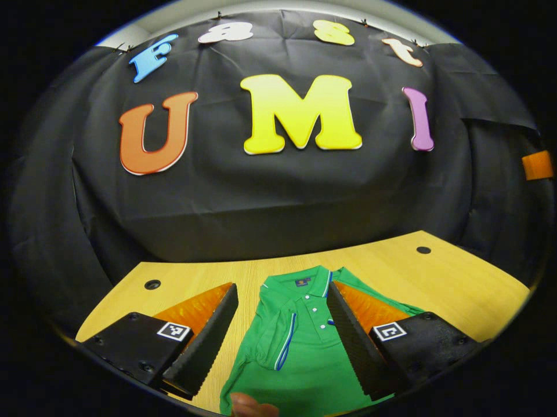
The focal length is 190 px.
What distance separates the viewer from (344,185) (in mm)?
514

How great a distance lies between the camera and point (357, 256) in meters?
0.500

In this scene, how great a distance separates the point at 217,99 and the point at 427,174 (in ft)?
2.540

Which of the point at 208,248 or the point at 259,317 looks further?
the point at 208,248

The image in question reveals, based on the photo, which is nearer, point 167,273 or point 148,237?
point 167,273

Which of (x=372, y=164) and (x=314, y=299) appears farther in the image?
(x=372, y=164)

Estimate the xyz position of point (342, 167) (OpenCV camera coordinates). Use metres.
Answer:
(0.184, -0.136, 0.505)

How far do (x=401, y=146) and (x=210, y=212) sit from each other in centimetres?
65.5

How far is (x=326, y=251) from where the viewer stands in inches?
22.72

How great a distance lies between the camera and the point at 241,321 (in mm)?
289

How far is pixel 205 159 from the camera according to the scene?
1.586 ft

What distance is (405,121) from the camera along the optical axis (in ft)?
1.550

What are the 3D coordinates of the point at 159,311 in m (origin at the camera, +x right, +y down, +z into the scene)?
(-0.271, 0.260, 0.291)

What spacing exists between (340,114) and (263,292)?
593mm

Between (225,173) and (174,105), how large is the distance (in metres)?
0.345

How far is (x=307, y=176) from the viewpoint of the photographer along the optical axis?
0.504 metres

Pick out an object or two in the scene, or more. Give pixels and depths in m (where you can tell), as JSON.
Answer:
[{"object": "folded sleeve cuff", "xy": [284, 347], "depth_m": 0.211}, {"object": "wooden table", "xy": [455, 284]}, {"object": "dark blue label", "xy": [301, 282], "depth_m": 0.400}]

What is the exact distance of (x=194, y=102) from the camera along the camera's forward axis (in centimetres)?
45.9
